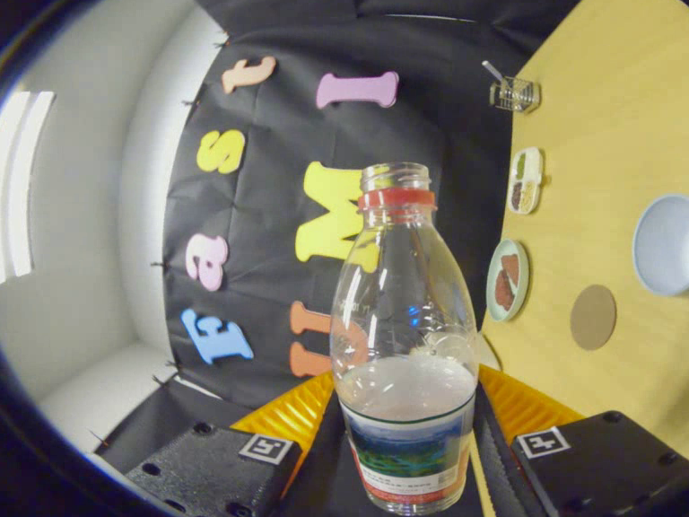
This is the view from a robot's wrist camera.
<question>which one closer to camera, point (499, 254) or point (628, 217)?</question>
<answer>point (628, 217)</answer>
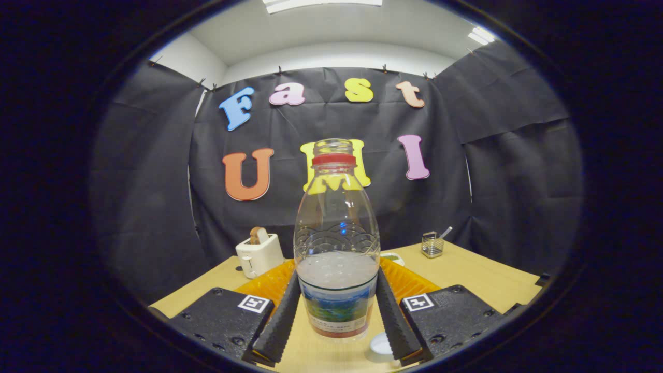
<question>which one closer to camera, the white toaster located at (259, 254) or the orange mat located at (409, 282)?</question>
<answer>orange mat</answer>
